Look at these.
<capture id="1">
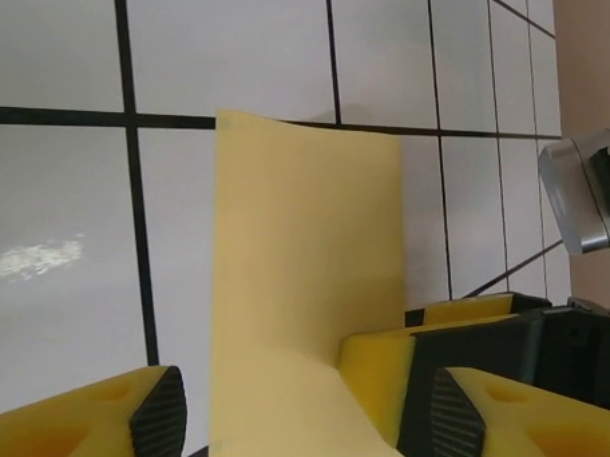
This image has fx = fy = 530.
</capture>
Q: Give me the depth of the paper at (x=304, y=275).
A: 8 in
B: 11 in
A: A
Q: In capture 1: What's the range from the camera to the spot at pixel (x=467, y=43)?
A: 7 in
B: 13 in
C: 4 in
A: B
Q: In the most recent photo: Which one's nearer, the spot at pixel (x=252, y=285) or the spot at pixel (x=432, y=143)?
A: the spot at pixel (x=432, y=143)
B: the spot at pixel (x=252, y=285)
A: B
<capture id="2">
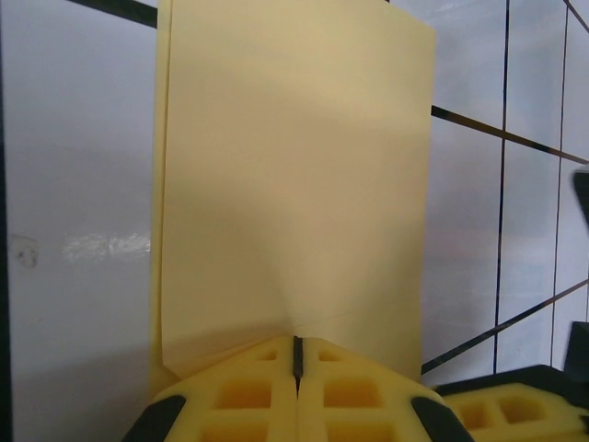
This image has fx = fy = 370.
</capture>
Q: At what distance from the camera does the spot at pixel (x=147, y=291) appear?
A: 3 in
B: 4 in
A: A
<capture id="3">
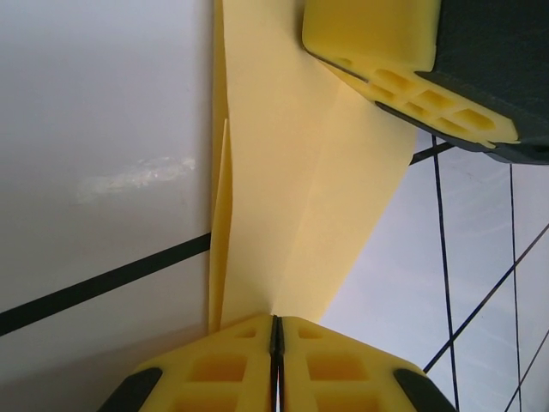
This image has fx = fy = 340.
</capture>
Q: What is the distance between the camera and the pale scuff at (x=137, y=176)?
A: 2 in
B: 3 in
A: B
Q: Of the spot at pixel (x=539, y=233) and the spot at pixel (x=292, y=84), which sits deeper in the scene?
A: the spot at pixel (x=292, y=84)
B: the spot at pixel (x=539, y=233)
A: B
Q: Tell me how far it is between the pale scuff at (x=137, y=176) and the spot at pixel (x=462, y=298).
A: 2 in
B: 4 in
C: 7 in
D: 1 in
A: C
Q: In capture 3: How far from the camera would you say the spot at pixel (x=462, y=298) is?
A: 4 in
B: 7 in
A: B
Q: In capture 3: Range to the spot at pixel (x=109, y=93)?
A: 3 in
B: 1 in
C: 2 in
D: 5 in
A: A
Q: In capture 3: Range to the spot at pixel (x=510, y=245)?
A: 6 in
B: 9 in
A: B
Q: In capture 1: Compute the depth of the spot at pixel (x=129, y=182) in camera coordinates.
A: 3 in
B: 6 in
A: B
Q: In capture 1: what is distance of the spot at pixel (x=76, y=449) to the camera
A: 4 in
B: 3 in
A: B
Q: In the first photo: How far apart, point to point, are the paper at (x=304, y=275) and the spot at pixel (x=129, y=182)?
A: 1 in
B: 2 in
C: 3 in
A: C
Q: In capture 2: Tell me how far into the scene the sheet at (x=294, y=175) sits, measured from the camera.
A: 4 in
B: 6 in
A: A
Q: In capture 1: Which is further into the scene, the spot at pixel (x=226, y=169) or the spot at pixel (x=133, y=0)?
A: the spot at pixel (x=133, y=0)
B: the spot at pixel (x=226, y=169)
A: B
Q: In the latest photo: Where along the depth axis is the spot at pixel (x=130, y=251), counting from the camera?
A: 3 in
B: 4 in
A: A
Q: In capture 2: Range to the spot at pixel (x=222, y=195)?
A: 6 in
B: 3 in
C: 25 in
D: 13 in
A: B
